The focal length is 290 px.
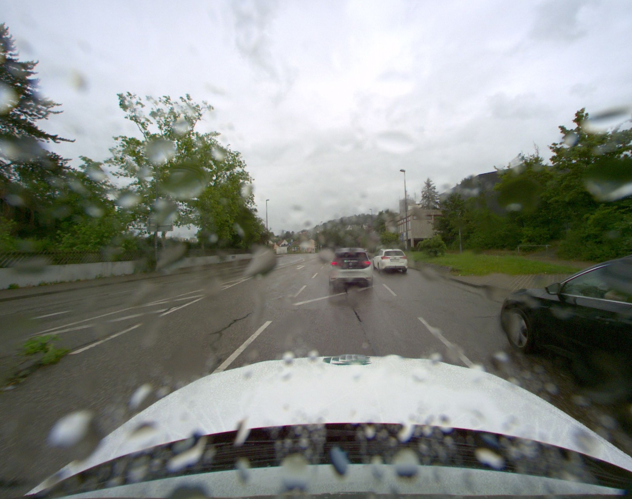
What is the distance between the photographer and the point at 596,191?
61.2ft

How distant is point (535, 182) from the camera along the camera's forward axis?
23.6m

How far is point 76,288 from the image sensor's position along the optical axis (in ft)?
46.7

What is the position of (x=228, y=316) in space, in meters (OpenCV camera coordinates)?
(-1.96, 1.52, 6.92)

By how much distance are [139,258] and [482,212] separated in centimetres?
3388

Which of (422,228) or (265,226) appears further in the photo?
(265,226)

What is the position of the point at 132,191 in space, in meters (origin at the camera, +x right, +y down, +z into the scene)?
(-19.17, -6.03, 32.66)

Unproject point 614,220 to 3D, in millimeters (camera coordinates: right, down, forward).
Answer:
(19019, -1812, 16818)

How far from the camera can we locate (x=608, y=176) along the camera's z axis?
18.0 meters

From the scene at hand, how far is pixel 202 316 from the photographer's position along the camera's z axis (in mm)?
6964

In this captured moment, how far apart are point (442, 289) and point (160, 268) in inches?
848

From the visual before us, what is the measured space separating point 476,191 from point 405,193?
45.6 ft

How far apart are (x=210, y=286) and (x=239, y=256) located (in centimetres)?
2845

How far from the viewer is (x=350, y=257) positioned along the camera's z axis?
10946mm

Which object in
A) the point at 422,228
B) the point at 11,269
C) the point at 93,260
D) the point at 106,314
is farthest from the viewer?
the point at 422,228

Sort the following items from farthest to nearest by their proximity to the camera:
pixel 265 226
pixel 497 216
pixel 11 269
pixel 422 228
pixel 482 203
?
pixel 265 226 > pixel 422 228 > pixel 482 203 > pixel 497 216 > pixel 11 269

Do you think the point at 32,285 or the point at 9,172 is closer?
the point at 32,285

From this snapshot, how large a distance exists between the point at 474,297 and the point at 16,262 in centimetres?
1944

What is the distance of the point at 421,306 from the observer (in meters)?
7.41

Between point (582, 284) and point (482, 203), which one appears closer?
point (582, 284)

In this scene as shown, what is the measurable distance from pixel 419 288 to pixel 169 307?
815 cm

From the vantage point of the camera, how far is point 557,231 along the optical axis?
2441 cm

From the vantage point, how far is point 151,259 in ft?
73.9
